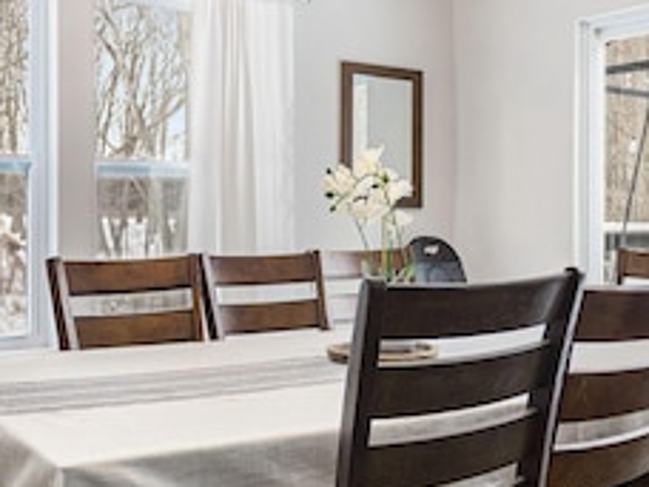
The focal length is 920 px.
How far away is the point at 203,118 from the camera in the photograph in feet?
13.0

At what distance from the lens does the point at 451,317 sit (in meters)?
1.31

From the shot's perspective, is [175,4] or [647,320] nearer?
[647,320]

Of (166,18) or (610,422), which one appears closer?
(610,422)

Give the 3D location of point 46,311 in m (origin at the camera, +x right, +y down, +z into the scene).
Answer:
(-1.10, 0.27, 3.73)

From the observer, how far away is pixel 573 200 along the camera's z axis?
4.33 meters

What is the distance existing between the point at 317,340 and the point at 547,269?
2.17 meters

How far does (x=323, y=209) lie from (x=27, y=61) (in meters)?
1.47

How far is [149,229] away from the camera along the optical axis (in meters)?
3.97

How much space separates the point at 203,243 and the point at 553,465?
252cm

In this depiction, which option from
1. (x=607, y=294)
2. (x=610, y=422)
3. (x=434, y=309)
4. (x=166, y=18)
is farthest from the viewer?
(x=166, y=18)

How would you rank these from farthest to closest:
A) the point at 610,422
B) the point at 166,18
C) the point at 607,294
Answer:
the point at 166,18 → the point at 610,422 → the point at 607,294

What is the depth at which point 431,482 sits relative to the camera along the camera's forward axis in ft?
4.56

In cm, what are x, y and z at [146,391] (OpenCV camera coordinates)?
(-35, 29, 186)

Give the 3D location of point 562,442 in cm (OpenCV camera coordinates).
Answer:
(46, 39, 178)

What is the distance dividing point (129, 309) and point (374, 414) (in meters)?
2.49

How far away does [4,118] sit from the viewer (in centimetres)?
366

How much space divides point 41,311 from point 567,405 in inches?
102

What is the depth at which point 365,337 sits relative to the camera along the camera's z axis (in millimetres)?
1261

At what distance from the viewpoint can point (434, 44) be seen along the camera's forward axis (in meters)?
4.84

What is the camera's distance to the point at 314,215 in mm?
4358

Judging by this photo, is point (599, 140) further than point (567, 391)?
Yes

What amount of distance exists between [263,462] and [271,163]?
2.71 metres
